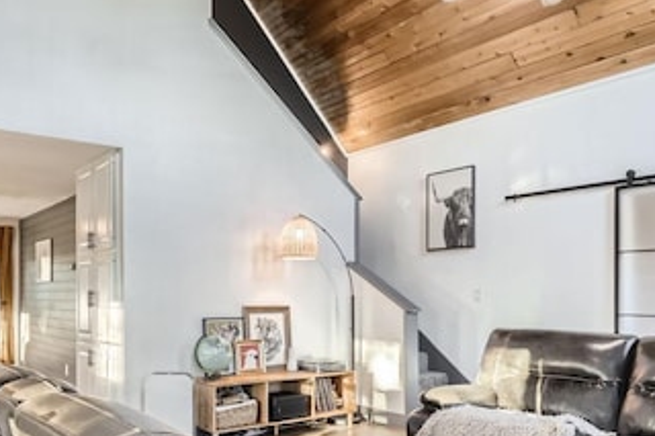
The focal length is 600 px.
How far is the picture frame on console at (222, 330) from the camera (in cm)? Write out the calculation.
Endpoints: (201, 330), (243, 330)
Real size: about 36.5 cm
Apparent size = 243 - 201 = 42 px
Distance = focal length * real size / apparent size = 600 * 36.5 / 42 = 521.4 cm
